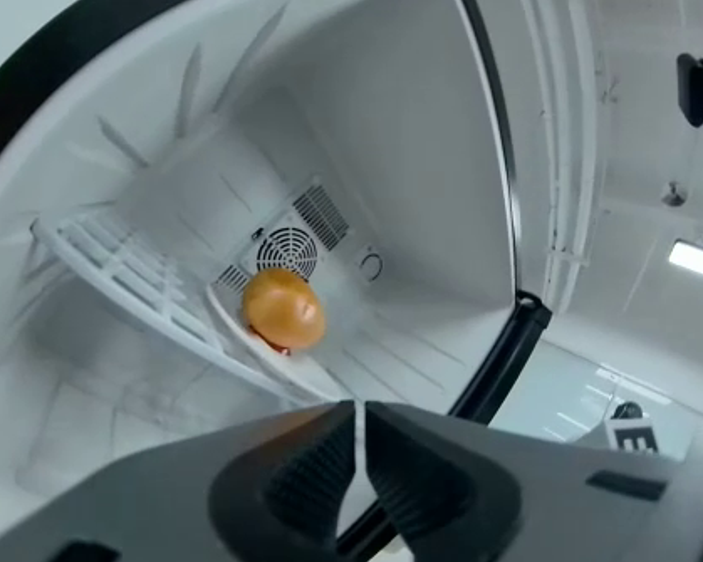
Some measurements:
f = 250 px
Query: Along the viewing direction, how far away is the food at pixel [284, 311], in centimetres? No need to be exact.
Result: 19 cm
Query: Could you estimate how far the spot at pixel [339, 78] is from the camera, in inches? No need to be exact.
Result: 8 in
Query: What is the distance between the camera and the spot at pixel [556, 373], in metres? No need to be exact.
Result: 1.83 m
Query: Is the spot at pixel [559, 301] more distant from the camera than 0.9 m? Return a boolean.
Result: True
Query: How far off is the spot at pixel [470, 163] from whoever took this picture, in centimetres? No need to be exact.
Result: 19 cm
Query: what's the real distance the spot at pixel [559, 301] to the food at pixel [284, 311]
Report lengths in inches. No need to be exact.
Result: 113 in
